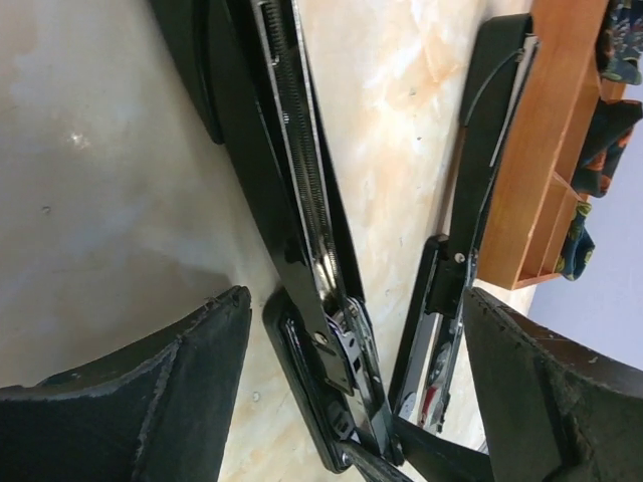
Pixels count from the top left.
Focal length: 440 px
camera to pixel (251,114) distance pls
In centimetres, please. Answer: 11.4 cm, roughly.
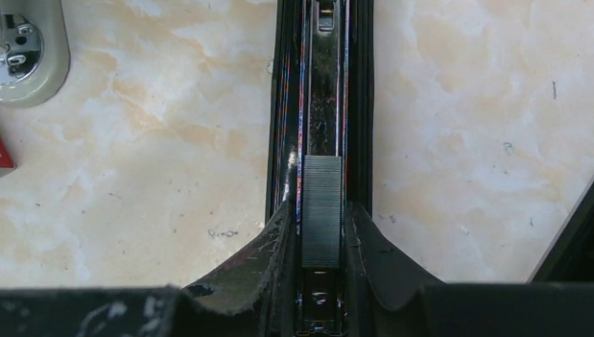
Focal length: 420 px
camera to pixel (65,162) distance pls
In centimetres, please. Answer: 17.3 cm, roughly.
